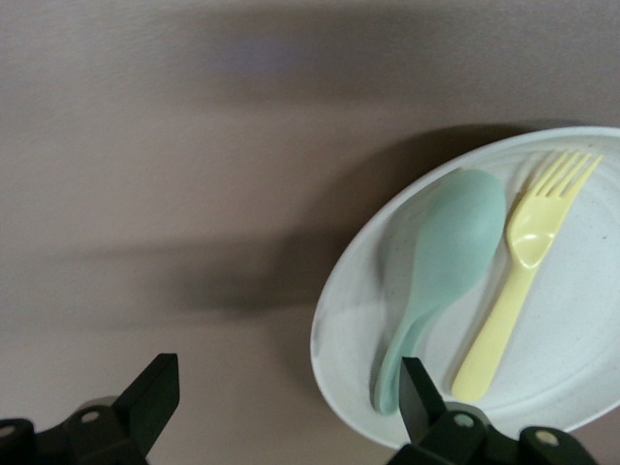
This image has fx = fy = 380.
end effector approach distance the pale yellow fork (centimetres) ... 2.9
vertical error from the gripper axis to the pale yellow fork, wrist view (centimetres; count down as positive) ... -3.8
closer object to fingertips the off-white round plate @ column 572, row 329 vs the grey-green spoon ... grey-green spoon
